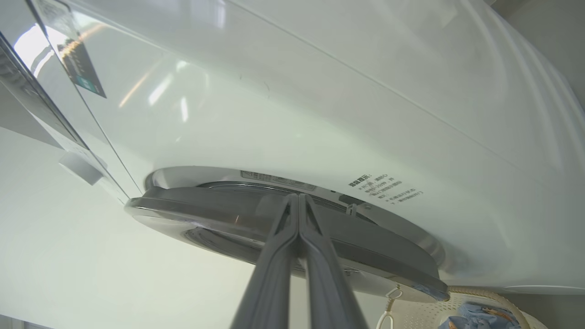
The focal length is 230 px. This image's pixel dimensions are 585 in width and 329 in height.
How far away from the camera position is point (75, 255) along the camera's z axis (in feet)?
2.833

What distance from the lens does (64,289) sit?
35.12 inches

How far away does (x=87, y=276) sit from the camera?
87.9 cm

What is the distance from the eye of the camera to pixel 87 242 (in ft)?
2.802

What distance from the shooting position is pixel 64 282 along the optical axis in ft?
2.901

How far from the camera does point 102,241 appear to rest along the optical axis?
2.800ft

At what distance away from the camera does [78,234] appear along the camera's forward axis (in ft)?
2.761

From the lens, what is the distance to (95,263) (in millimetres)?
872
